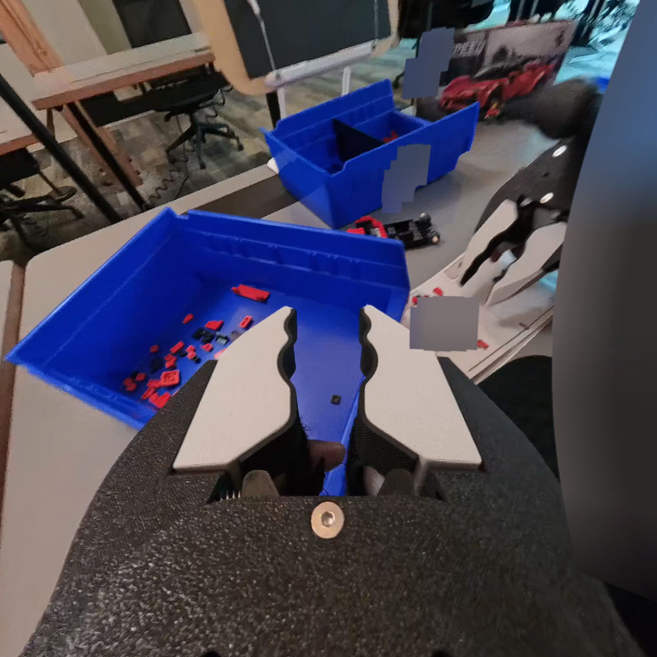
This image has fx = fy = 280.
the spot at pixel (3, 492) distance to camera	26.4cm
the spot at pixel (581, 602)-the spot at pixel (307, 151) closer to camera	the spot at pixel (581, 602)
camera range to the spot at pixel (72, 336)	26.5cm
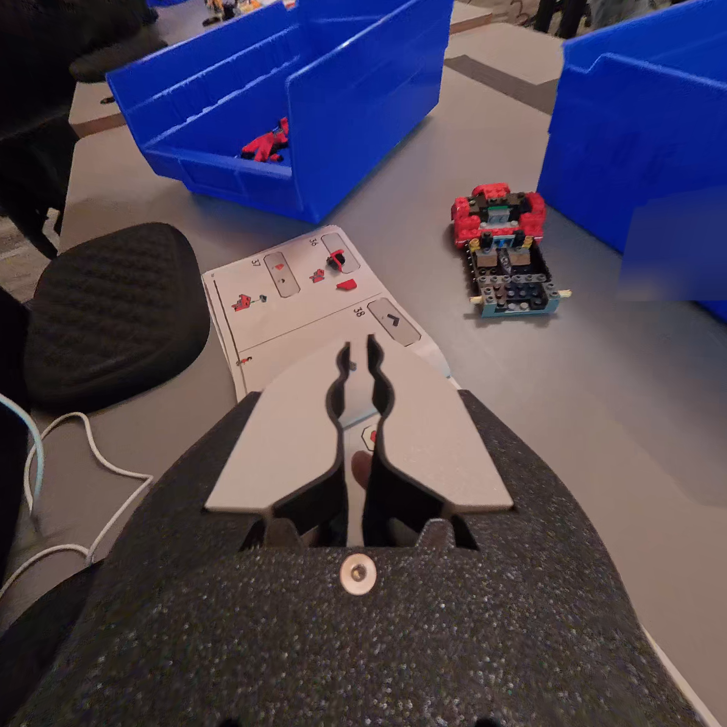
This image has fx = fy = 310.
the spot at pixel (306, 471) distance to camera	7.1cm
the spot at pixel (46, 307)-the spot at pixel (129, 58) closer to camera	the spot at pixel (46, 307)
camera range to the spot at pixel (192, 202)	33.5cm
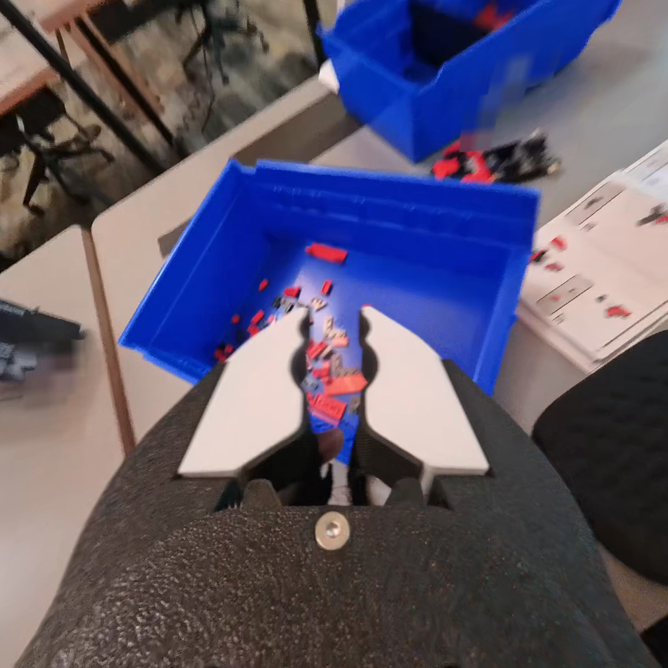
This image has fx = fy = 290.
the spot at pixel (296, 467) distance to camera	7.4cm
the spot at pixel (555, 281)-the spot at pixel (234, 283) closer to camera	the spot at pixel (555, 281)
camera range to the spot at pixel (10, 281)	48.9cm
